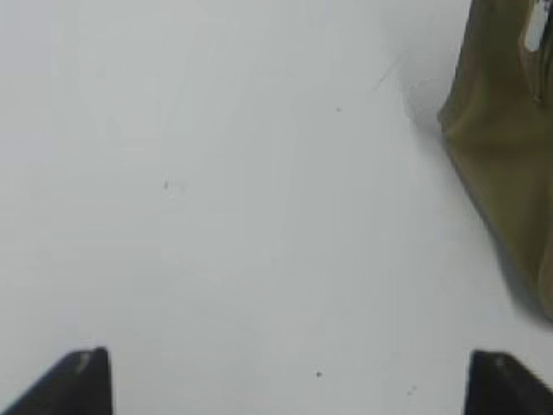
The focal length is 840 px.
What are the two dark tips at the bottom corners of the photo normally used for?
They are normally used for gripping and picking up objects.
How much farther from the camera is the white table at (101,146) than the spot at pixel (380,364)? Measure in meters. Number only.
0.091
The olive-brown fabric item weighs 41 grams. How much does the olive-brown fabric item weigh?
The olive-brown fabric item weighs 41 grams.
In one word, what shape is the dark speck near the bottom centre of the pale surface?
Round
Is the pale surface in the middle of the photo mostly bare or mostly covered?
The pale surface is mostly bare, with only a few small marks and specks.
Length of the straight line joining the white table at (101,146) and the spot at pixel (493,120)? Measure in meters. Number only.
0.220
